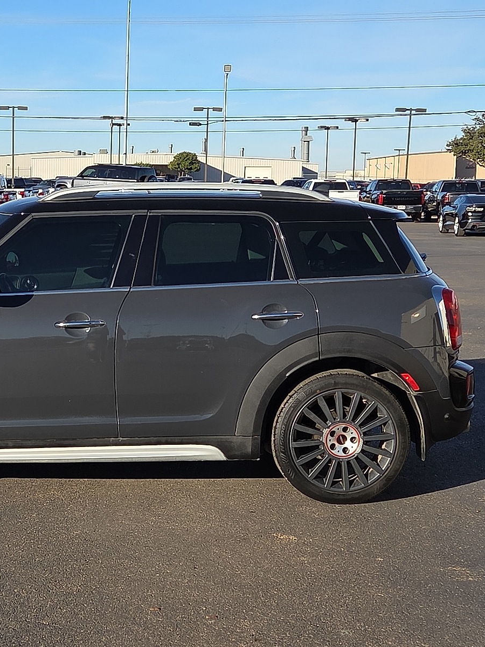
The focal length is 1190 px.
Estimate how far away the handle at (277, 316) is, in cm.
597.0
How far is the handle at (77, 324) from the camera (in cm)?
593.9
